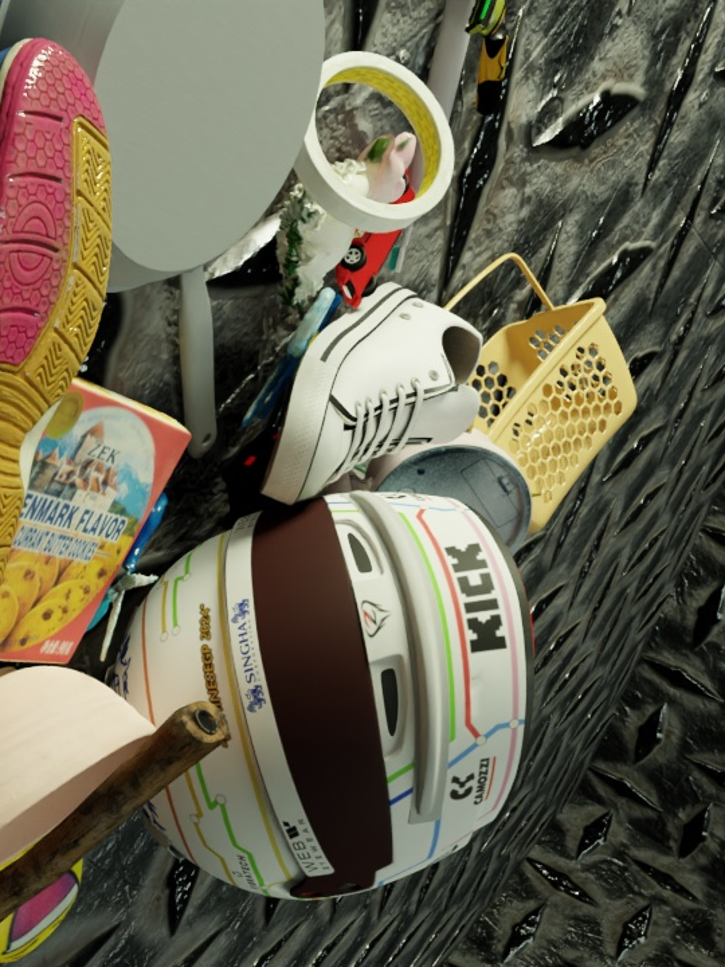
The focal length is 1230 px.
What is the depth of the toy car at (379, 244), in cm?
75.7
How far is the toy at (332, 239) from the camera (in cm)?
69.6
